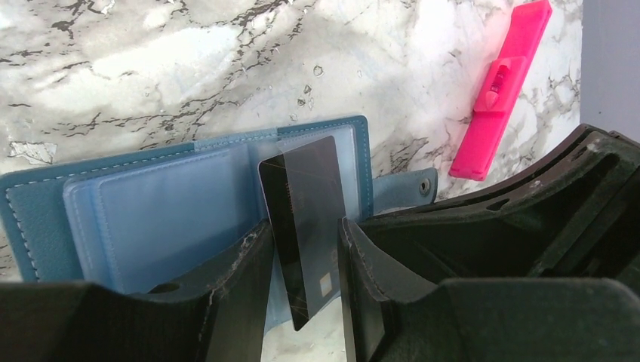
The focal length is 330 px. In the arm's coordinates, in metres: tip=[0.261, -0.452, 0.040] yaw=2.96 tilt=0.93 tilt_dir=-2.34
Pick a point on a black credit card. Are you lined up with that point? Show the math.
Black credit card: pixel (300, 173)
Going straight down, the gripper lands at: (290, 220)
Gap right in the image ~ 0.007 m
Gap up in the image ~ 0.023 m
Image right, in the arm's axes = (cos(yaw), sin(yaw)) = (cos(2.96), sin(2.96)) = (-0.984, 0.181)
Image up, in the arm's axes = (-sin(yaw), cos(yaw)) = (-0.181, -0.984)
Move = gap right * image right + gap up * image up = 0.007 * (-0.984, 0.181) + 0.023 * (-0.181, -0.984) = (-0.011, -0.021) m
Target = tip + move = (0.261, -0.452) + (-0.011, -0.021) = (0.250, -0.473) m
Length of the move = sqrt((-0.011)**2 + (-0.021)**2) = 0.024 m
Lined up (within 0.02 m)? 0.024 >= 0.02, so no
